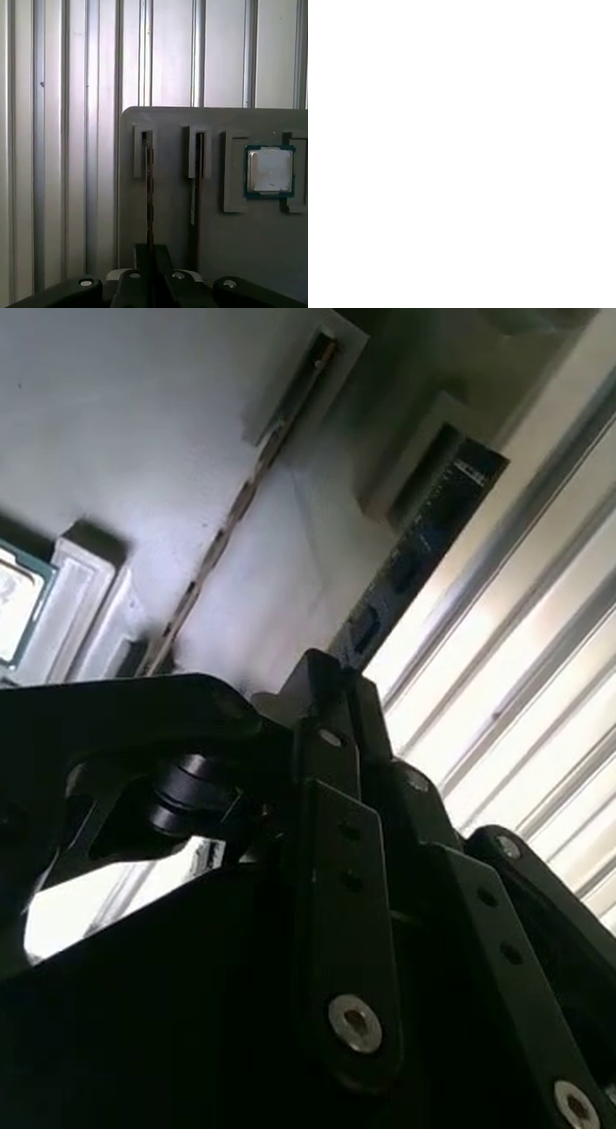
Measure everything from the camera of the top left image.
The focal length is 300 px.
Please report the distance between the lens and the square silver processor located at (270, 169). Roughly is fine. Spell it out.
Two hundred fourteen millimetres.

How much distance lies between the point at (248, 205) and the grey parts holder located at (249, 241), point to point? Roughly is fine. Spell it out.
Twenty-seven millimetres.

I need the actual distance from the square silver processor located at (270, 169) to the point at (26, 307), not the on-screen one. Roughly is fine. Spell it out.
One hundred seventy-nine millimetres.

